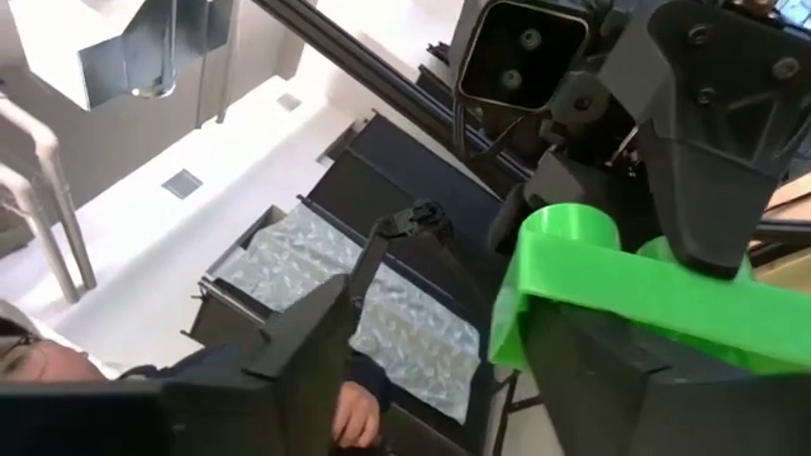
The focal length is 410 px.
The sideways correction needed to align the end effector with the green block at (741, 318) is 6.2 centimeters right.
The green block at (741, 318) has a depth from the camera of 8.7 centimeters.
